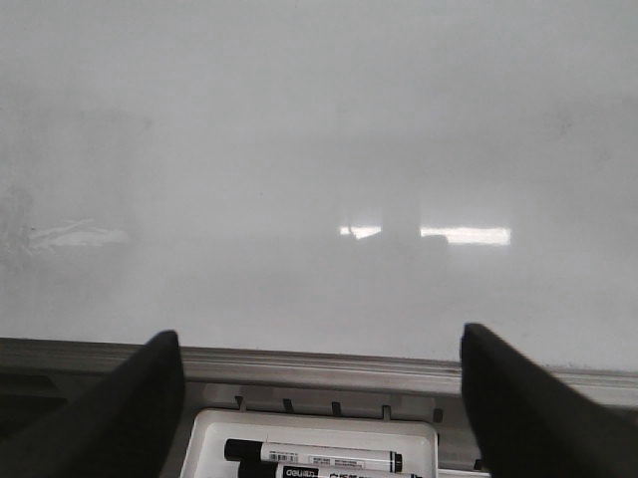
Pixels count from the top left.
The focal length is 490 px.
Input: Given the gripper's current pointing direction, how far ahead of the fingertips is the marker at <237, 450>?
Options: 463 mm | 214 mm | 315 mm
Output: 214 mm
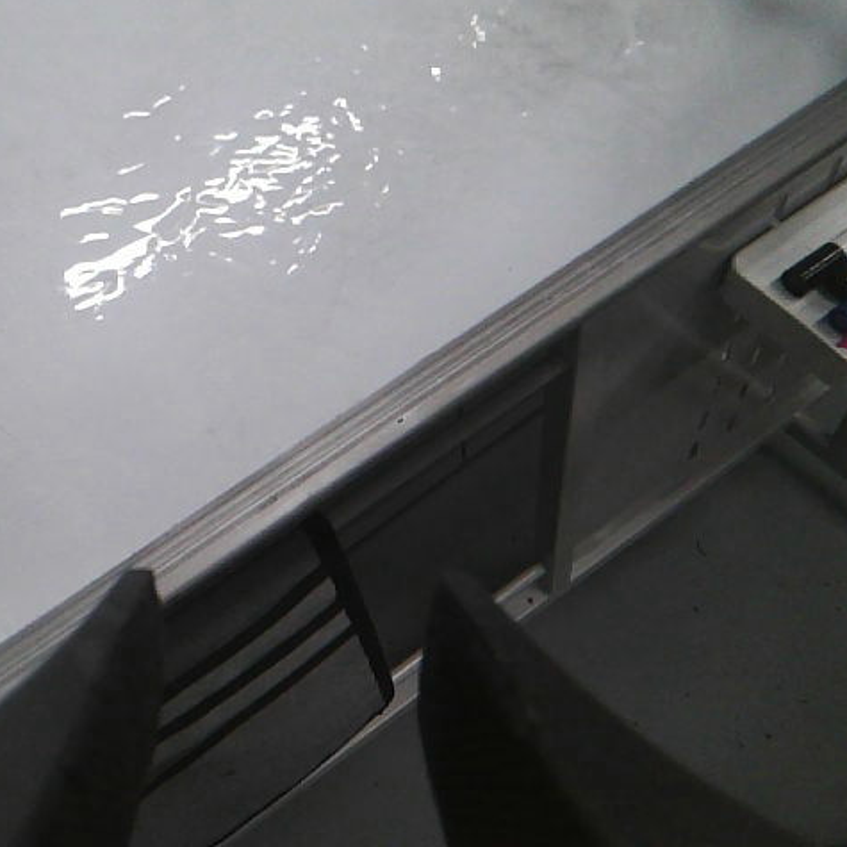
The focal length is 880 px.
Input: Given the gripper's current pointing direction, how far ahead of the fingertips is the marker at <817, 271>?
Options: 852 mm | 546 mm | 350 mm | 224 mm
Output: 350 mm
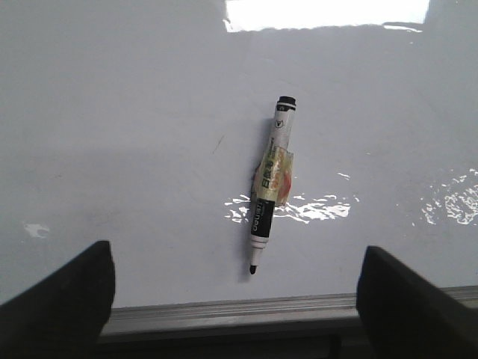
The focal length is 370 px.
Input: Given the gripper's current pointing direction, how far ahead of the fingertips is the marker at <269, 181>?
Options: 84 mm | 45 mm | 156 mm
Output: 156 mm
